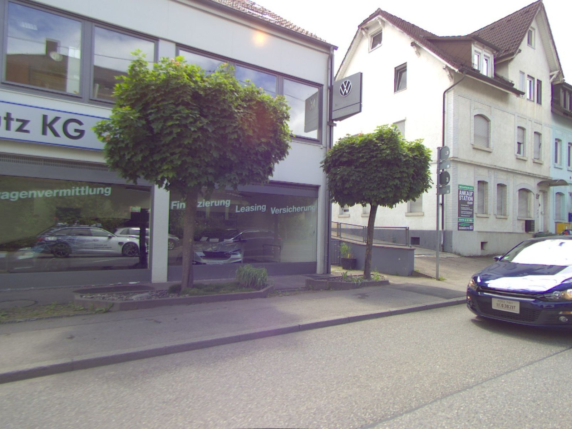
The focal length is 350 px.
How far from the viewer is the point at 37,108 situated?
742 cm

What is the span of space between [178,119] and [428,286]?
20.2 feet

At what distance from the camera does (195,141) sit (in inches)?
230

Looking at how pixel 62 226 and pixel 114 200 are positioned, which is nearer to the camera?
pixel 114 200

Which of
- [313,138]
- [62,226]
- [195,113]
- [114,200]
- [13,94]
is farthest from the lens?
[62,226]

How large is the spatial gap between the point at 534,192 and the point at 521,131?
347 centimetres

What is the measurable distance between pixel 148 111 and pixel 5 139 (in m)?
3.67

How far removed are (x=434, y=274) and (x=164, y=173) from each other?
7.58 meters

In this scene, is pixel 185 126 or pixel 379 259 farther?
pixel 379 259

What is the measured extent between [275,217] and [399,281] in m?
6.60

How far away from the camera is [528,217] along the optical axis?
64.3 feet

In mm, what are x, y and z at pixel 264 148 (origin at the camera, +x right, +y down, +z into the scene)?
(-422, -1218, 6745)

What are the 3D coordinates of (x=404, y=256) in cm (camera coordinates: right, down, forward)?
(374, 129, 1126)

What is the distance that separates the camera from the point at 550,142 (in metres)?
21.0

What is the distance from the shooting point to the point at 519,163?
754 inches

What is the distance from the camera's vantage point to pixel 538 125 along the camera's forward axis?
66.0 ft

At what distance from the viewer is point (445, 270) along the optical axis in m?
10.8

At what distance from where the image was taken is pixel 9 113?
283 inches

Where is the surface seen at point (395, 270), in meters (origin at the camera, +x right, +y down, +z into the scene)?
(3.36, 1.65, 10.90)

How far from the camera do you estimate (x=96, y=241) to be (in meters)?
16.4

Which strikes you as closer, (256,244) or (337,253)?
(337,253)

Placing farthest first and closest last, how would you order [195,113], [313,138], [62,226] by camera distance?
1. [62,226]
2. [313,138]
3. [195,113]

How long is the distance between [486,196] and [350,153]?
1192 cm
